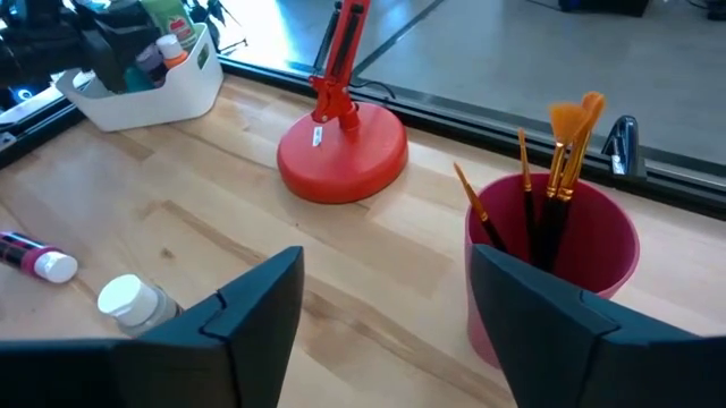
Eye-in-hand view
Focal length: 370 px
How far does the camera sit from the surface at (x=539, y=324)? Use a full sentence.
The scene depth at the surface at (x=539, y=324) is 7.4cm.
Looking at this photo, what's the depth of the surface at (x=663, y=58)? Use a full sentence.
As far as I can tell, the surface at (x=663, y=58) is 179.2cm from the camera.
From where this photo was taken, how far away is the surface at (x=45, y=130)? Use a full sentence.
The surface at (x=45, y=130) appears at a camera distance of 55.6cm.
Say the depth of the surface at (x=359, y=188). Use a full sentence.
From where the picture was taken, the surface at (x=359, y=188) is about 36.9cm away.
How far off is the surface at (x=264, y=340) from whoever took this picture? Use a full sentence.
The surface at (x=264, y=340) has a depth from the camera of 7.3cm.
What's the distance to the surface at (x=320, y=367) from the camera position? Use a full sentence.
The camera sees the surface at (x=320, y=367) at a depth of 27.4cm.
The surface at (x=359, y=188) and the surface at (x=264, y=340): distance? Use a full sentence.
The distance of the surface at (x=359, y=188) from the surface at (x=264, y=340) is about 29.9cm.
